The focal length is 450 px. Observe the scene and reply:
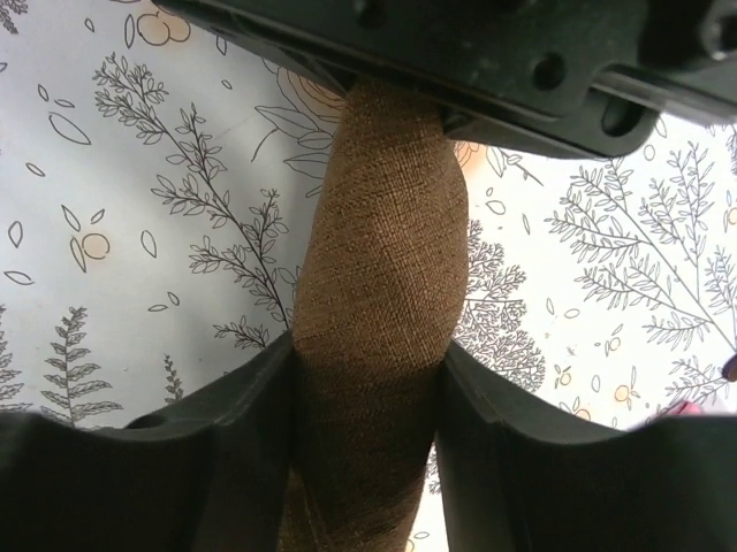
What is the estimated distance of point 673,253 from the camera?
0.200 m

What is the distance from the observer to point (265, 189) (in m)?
0.141

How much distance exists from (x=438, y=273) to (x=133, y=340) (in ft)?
0.311

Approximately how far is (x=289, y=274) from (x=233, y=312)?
0.022 m

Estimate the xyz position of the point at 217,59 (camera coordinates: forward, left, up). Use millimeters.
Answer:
(129, 44, 64)

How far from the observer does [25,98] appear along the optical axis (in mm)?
117

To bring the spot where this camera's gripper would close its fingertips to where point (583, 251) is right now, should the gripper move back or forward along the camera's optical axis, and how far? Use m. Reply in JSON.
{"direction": "forward", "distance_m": 0.035}

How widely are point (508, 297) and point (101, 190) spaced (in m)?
0.143

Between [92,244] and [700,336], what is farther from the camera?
[700,336]

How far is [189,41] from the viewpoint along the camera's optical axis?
126 mm

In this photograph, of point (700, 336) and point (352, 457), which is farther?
point (700, 336)

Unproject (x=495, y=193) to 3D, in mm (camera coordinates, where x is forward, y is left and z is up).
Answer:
(166, -47, 32)

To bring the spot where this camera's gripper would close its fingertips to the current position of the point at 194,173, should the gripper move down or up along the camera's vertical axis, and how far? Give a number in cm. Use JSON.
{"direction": "up", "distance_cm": 5.1}

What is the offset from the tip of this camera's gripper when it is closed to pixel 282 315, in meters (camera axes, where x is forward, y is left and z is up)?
(0.002, 0.027, 0.008)

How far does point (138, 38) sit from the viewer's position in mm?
122

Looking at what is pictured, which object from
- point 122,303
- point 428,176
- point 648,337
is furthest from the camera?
point 648,337

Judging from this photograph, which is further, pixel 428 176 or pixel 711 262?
pixel 711 262

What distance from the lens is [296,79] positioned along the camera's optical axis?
5.39 inches

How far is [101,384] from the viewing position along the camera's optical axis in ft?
0.452

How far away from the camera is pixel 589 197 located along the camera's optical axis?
17.9 cm

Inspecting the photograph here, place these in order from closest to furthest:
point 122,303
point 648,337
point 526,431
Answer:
point 526,431 < point 122,303 < point 648,337

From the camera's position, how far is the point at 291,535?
135 mm

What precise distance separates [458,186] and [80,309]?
0.375ft

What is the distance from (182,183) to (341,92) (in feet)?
0.182

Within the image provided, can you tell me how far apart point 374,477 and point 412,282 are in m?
0.055

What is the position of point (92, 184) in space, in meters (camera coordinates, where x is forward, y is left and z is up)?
(0.126, 0.078, 0.027)

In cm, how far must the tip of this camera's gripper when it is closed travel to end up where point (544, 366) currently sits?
8.7
